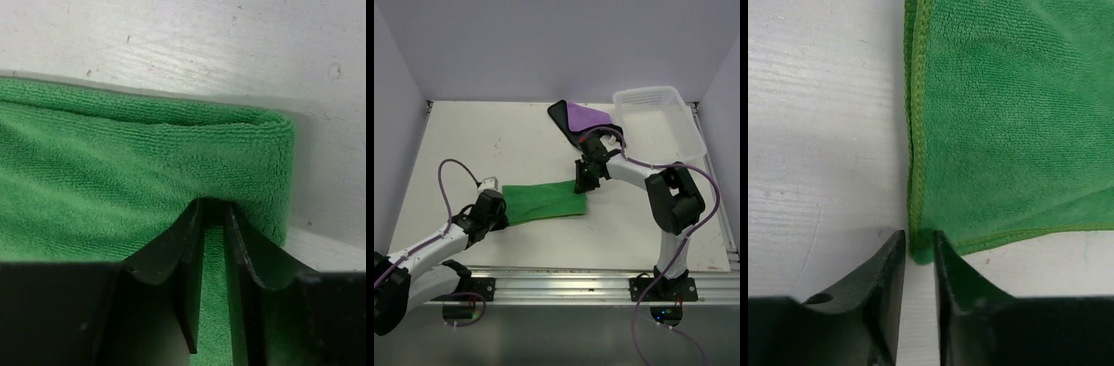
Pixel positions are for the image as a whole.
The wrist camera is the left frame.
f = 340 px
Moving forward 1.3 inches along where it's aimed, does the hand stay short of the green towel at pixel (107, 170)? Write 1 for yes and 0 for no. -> 0
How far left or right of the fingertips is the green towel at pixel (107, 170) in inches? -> My estimate is 1.9 inches left.
